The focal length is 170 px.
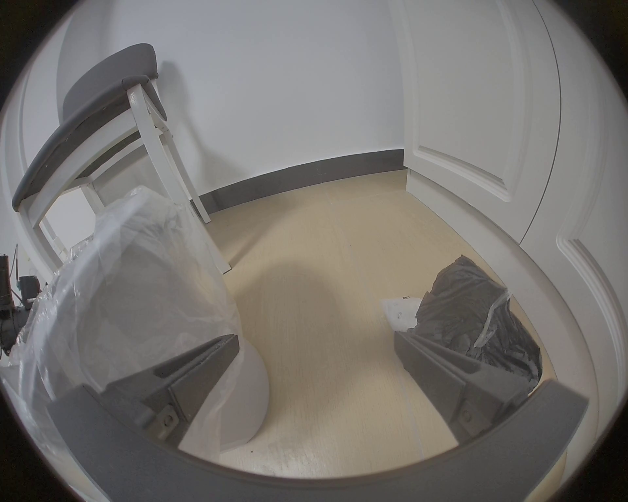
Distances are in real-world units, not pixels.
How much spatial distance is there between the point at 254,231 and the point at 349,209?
28.8 centimetres

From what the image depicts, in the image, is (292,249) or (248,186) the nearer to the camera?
(292,249)

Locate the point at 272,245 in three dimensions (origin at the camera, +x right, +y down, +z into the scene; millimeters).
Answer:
(-106, -15, 421)

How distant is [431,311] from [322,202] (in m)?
0.482

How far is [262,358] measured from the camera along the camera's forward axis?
0.223 m

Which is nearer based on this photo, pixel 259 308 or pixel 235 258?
pixel 259 308

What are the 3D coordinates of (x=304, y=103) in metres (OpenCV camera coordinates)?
(-0.037, -0.519, 0.476)

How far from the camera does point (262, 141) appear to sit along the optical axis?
549 mm

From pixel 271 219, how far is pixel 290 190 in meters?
0.222

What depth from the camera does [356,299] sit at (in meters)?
0.271

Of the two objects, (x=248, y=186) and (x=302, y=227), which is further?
(x=248, y=186)

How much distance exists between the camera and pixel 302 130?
0.542 m

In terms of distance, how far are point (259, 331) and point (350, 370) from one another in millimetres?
154

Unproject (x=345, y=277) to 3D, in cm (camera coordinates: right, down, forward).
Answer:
(5.8, 4.7, 30.9)

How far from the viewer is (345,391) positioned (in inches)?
6.85

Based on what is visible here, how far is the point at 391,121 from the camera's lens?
21.03 inches

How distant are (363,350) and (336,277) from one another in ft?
0.453

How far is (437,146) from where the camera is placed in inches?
11.37

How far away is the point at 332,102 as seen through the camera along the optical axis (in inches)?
18.92

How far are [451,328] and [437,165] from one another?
371 millimetres

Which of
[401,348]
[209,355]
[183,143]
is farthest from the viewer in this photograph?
[183,143]

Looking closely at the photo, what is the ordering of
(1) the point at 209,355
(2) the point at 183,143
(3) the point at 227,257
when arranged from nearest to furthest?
(1) the point at 209,355 < (3) the point at 227,257 < (2) the point at 183,143

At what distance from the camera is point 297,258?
0.370 metres
